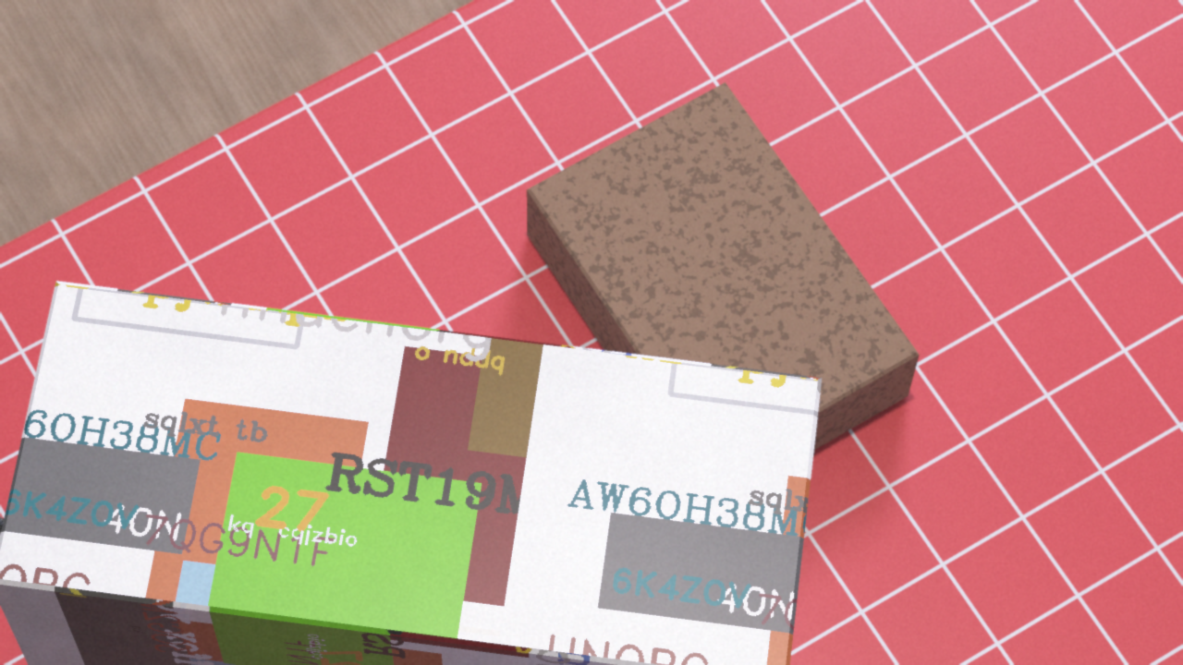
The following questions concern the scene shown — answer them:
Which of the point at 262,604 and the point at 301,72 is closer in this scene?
the point at 262,604

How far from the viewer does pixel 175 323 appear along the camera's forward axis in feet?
1.977

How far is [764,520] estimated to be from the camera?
589mm

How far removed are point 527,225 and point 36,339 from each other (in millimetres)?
133

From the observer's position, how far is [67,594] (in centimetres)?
58.2

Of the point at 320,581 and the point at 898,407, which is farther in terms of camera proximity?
the point at 898,407

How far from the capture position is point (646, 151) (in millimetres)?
838

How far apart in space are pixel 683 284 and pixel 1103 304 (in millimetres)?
117

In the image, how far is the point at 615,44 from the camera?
0.884m

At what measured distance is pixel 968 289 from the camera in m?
0.855

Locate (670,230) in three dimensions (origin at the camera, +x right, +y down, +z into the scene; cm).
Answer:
(2.0, -2.6, 82.9)

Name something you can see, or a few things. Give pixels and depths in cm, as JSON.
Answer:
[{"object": "box", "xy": [718, 261], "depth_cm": 82.5}]

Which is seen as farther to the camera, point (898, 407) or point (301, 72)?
point (301, 72)

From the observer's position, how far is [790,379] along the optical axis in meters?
0.600

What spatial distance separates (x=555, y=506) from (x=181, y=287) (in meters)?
0.285

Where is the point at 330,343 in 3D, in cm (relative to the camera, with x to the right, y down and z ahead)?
(-4.9, 0.2, 60.2)

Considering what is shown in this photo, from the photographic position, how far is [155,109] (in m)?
1.850

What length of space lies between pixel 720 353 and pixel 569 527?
233 mm
